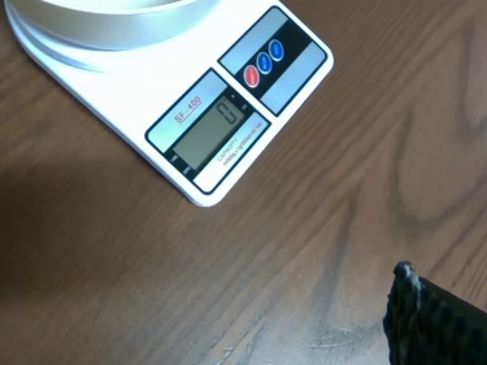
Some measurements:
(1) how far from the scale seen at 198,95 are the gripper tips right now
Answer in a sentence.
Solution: The straight-line distance between the gripper tips and the scale seen at 198,95 is 19.0 centimetres.
